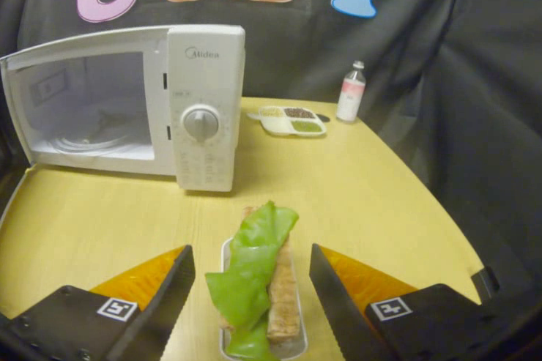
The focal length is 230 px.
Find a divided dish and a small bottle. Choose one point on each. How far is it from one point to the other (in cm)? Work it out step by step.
Divided dish: at (291, 120), depth ≈ 56.6 cm
Small bottle: at (351, 93), depth ≈ 55.8 cm
Offset in the image plane ≈ 18.2 cm
Depth offset = 56.6 - 55.8 = 0.8 cm
Total distance = sqrt(offset in the image plane^2 + depth offset^2) = sqrt(18.2^2 + 0.8^2) = 18.2 cm
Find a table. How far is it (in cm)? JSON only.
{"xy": [370, 192], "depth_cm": 37.8}
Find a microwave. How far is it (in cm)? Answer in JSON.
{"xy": [129, 104], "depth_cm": 32.0}
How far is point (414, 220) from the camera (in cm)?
31.9
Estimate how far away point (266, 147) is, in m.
0.47
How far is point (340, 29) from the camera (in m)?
0.58
